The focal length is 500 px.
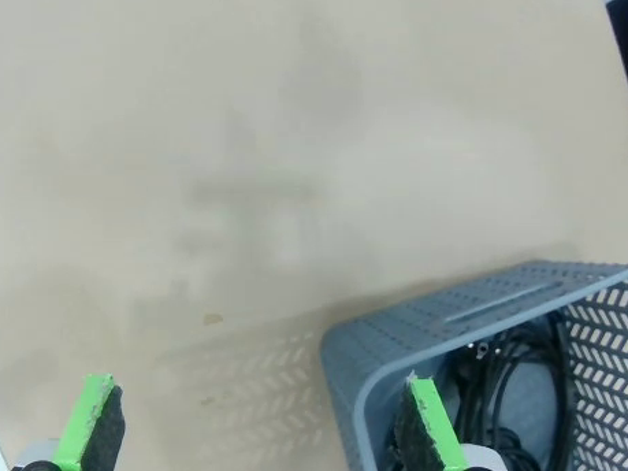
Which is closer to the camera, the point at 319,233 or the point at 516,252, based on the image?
the point at 319,233

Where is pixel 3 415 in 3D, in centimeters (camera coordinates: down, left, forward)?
(13.2, 23.0, 30.1)

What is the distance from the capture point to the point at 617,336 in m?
0.313

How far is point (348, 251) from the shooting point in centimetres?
34.3

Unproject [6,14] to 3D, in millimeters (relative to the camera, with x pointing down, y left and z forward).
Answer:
(-167, 227, 294)

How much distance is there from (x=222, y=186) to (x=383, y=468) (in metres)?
0.239

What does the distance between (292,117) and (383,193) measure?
0.273 ft

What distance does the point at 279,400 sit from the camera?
338mm

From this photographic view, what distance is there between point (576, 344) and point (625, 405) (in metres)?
0.069

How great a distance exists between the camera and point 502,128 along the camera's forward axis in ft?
1.189

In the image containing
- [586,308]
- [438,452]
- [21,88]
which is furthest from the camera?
[586,308]

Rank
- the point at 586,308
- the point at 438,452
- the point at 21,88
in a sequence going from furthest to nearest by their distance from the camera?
the point at 586,308
the point at 21,88
the point at 438,452

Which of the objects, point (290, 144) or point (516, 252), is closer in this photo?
point (290, 144)

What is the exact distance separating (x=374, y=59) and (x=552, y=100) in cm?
15.7

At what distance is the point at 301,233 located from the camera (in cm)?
33.7

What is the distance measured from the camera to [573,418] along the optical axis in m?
0.370

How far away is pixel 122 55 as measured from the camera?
0.311 m

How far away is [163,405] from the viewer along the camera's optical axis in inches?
12.72

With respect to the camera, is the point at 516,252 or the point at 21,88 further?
the point at 516,252

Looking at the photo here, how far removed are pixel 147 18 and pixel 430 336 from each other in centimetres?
27.8

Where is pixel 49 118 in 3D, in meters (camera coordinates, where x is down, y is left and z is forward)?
(-0.082, 0.182, 0.304)

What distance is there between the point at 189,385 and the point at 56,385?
98 mm

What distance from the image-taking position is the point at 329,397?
0.344 meters
